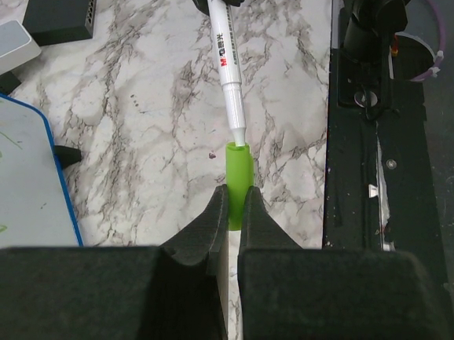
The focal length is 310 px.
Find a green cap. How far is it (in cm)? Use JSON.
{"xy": [238, 157], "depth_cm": 13.8}
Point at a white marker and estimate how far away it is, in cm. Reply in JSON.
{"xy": [221, 16], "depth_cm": 14.0}
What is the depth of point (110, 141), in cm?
39.8
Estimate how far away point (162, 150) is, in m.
0.390
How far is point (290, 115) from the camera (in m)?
0.410
